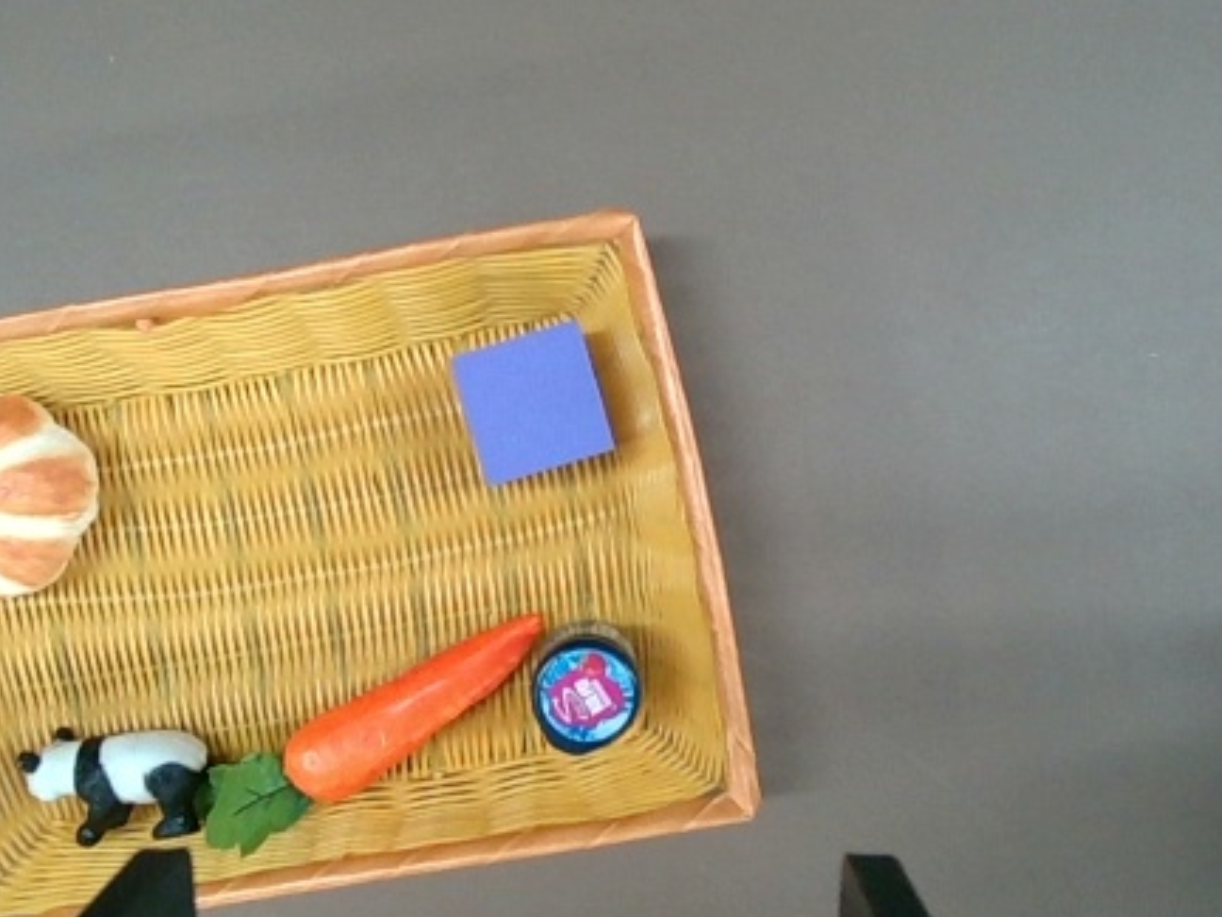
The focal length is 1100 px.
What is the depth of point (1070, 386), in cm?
55.9
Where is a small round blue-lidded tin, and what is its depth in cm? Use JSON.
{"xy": [586, 677], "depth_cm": 47.3}
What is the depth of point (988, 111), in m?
0.553
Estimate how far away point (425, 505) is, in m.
0.553
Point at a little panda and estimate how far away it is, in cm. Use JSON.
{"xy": [114, 774], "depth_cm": 52.5}
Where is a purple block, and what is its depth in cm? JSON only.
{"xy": [530, 391], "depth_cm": 48.9}
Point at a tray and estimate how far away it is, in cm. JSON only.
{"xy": [298, 536], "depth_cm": 55.4}
